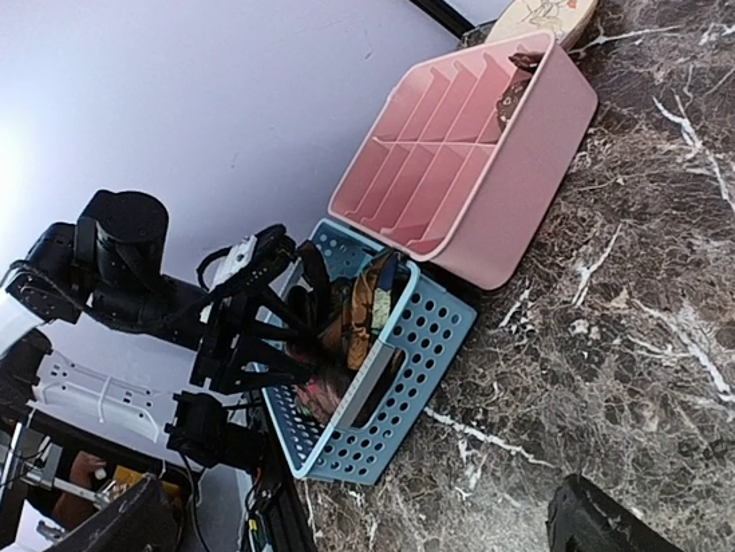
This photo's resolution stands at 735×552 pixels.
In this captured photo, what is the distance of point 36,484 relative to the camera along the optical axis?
2.504 ft

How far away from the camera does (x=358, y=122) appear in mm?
749

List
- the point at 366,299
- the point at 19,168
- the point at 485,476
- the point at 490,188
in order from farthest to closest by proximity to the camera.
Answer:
the point at 19,168
the point at 366,299
the point at 490,188
the point at 485,476

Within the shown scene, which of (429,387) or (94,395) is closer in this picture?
(429,387)

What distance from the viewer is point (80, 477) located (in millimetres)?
912

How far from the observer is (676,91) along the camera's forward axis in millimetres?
294

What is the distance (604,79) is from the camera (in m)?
0.375

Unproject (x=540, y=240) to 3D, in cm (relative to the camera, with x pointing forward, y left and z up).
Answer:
(37.2, -14.7, 3.0)

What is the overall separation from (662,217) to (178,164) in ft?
2.150

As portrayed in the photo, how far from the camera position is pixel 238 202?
721 mm

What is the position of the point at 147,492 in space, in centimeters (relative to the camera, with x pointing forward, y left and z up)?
(8.3, 4.7, -4.6)

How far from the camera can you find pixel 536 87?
0.326 m

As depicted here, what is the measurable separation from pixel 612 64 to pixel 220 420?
0.625 m

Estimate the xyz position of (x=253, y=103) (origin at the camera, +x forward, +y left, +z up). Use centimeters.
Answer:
(68.6, 18.2, 27.6)

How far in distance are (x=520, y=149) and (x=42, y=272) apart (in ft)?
1.312

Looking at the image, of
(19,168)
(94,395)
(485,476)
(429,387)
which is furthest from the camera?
(19,168)

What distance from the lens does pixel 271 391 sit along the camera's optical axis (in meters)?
0.507

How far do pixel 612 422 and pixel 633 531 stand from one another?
8.34 inches

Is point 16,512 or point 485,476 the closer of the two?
point 485,476

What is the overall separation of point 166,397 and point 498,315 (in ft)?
1.434

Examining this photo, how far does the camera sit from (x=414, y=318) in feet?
1.192

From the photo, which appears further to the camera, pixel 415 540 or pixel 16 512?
pixel 16 512

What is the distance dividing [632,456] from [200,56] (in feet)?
2.425
